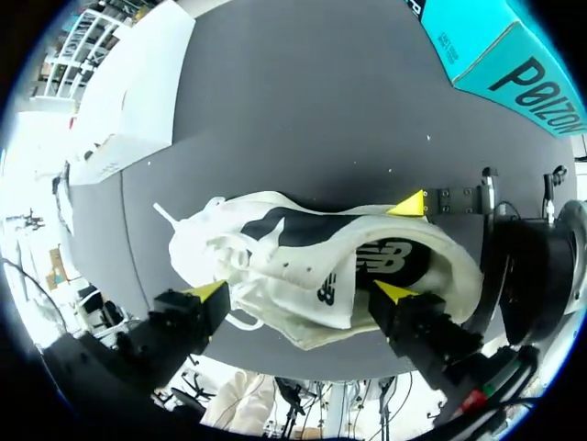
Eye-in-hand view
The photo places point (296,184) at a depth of 0.198 meters.
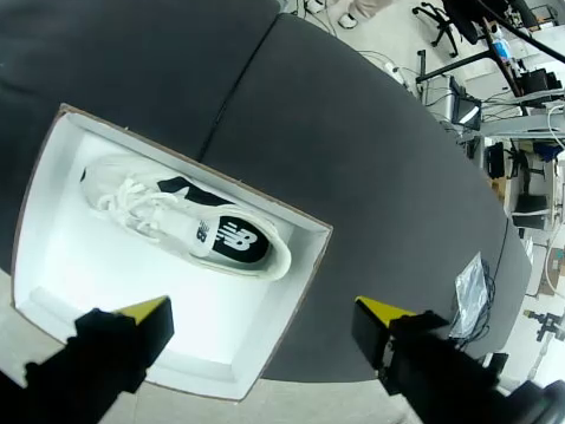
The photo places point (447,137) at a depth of 0.554 meters.
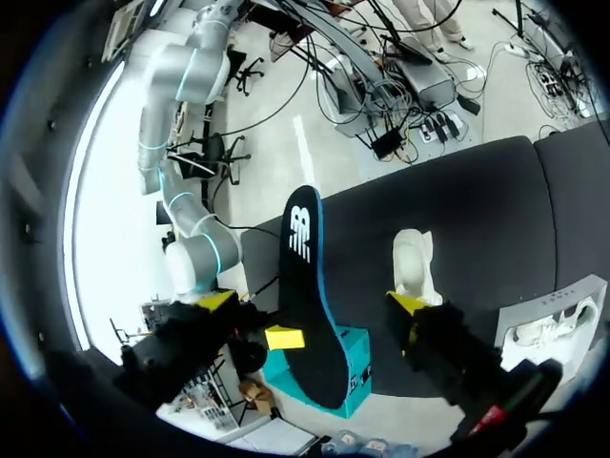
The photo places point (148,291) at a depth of 2.065 meters.
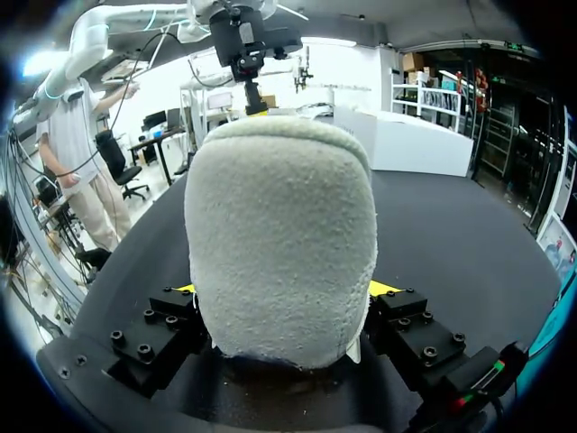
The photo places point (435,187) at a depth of 0.274 meters.
